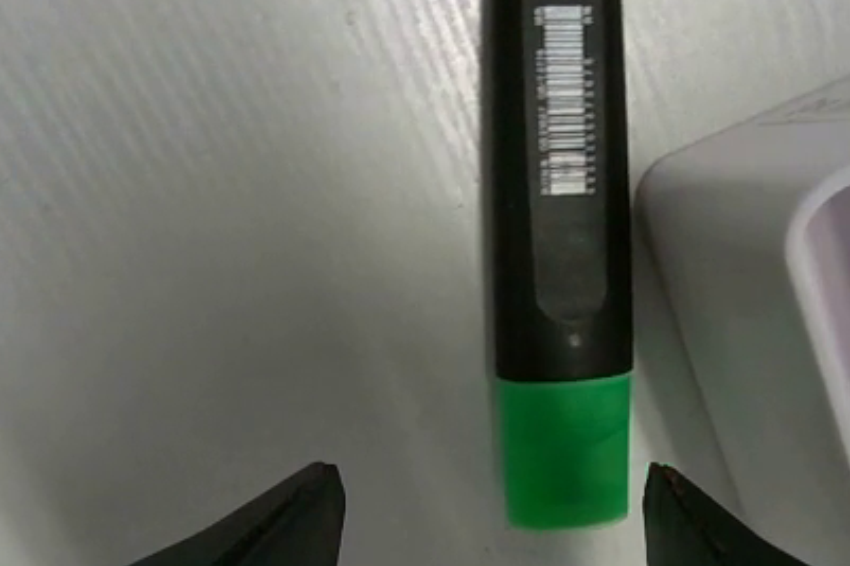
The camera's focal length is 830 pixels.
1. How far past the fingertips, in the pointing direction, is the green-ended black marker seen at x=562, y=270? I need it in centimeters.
3.3 cm.
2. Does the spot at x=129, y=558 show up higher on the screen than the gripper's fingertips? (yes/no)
No.
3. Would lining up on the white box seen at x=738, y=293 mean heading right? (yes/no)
Yes.
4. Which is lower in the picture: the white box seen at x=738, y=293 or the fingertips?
The fingertips.
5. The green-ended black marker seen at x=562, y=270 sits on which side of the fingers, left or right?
Right.
